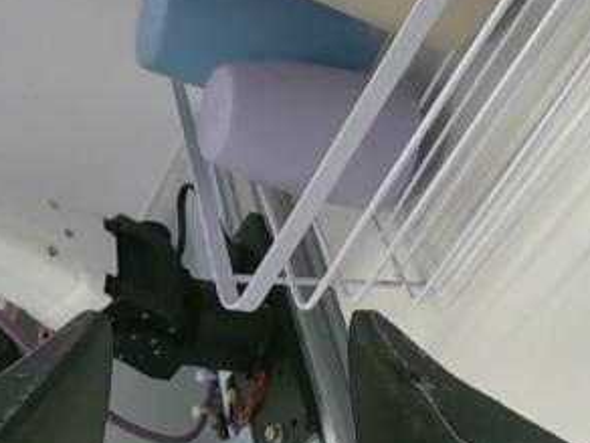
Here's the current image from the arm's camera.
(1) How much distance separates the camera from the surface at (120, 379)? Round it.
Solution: Approximately 85 cm.
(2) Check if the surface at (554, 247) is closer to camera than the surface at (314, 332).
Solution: yes
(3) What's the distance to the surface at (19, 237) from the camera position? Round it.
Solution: Roughly 45 cm.
